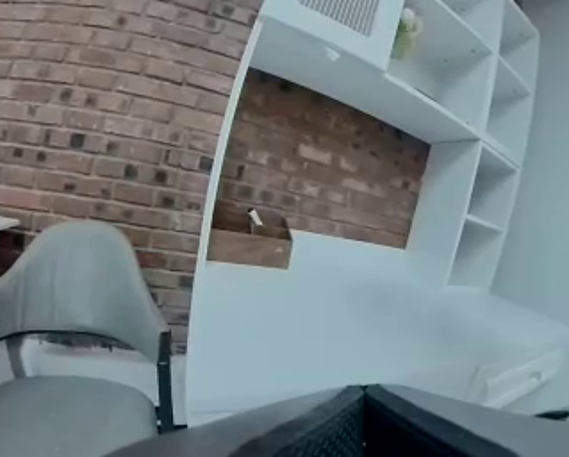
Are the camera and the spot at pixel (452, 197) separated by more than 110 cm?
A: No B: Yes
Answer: A
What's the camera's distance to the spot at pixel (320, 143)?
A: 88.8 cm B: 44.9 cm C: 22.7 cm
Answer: A
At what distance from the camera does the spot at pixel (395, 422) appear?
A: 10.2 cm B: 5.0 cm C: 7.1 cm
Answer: C
